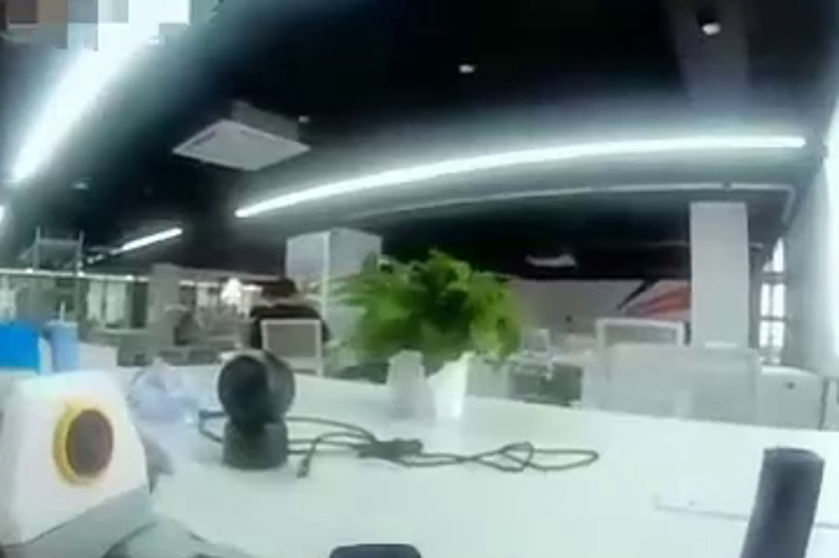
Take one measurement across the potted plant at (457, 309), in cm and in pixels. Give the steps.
Physical size ≈ 26.0 cm
Opposite edges: (381, 361), (501, 280)
Size in the image = √((501 − 381)² + (361 − 280)²) = 145 px
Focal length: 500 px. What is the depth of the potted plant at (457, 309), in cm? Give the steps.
Depth = focal length × physical size / size in the image = 500 × 26.0 / 145 = 89.7 cm
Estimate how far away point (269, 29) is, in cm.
244.7
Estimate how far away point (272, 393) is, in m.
0.558
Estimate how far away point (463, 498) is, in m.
0.503
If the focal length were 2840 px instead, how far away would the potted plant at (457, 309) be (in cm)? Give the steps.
Depth = focal length × physical size / size in the image = 2840 × 26.0 / 145 = 509.2 cm
